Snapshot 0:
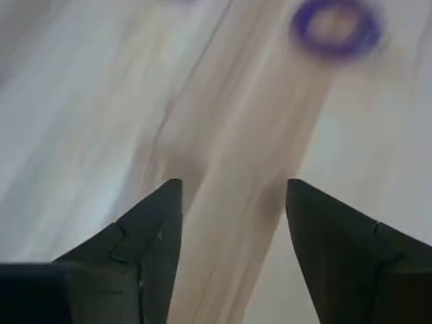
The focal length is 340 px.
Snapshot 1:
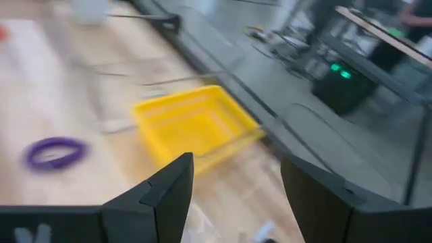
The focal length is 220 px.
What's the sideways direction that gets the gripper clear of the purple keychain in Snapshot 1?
right
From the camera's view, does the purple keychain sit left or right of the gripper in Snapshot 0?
right
